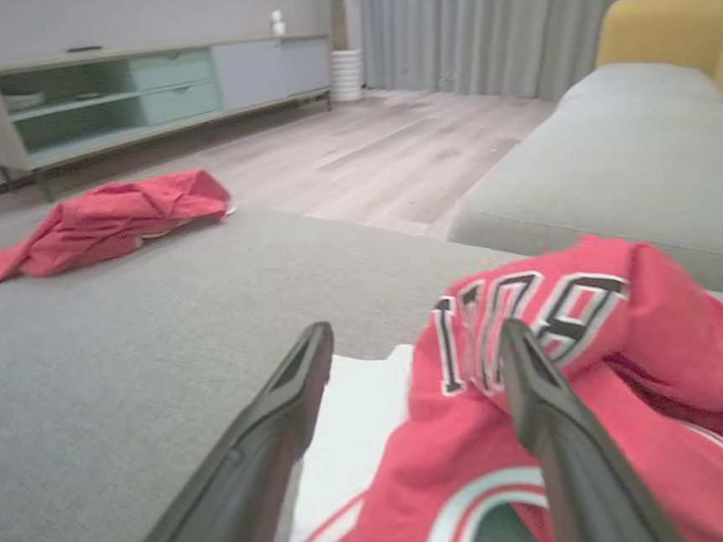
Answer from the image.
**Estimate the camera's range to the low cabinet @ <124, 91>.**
About 80.5 in.

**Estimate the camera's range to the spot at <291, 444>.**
About 3.2 in.

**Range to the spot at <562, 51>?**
About 124.9 in.

